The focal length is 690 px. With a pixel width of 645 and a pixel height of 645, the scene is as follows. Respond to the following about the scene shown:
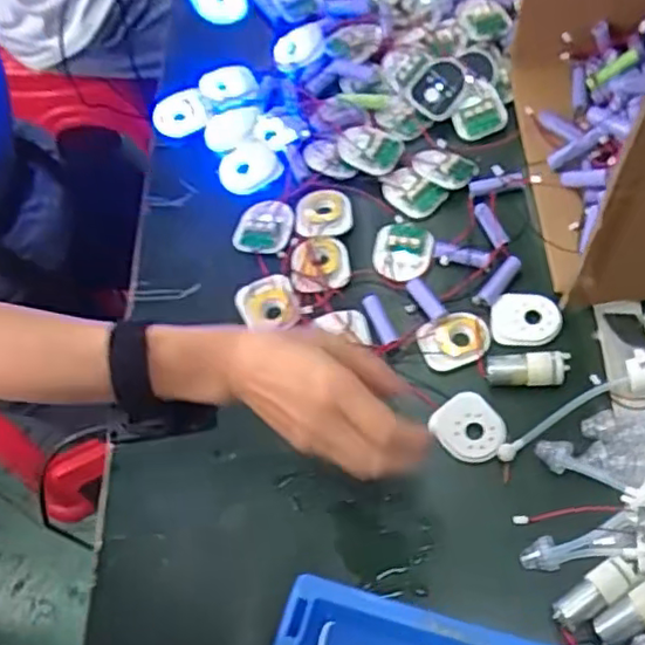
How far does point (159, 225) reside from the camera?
0.724 metres

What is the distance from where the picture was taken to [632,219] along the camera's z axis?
0.457m

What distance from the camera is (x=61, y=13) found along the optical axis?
1.244 metres

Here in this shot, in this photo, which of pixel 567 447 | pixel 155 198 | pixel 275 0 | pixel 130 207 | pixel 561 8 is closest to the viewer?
pixel 567 447

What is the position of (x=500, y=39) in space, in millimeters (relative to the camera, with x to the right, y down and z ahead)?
(185, -282, 718)

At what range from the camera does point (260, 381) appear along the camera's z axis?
0.442 metres

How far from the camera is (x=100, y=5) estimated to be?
1.120m

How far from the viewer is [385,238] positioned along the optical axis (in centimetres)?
63.7

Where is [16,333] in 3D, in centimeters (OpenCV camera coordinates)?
(-18.6, 1.1, 46.9)

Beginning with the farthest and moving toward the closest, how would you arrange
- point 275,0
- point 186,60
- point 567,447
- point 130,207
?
point 186,60, point 130,207, point 275,0, point 567,447

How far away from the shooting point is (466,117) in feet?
2.294

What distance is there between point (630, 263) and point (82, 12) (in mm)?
1007

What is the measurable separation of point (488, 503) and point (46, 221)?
68.6 cm

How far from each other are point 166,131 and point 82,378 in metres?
0.408

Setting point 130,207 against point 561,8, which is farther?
point 130,207

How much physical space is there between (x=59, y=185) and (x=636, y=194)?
2.451 feet

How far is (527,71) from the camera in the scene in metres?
0.700

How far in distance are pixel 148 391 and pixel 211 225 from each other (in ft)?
0.877

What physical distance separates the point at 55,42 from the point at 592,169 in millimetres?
1002

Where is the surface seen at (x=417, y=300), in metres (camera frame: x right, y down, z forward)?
(0.087, -0.017, 0.613)

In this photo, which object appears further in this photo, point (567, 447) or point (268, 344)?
point (567, 447)

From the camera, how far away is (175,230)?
717 mm

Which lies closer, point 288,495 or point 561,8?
point 288,495
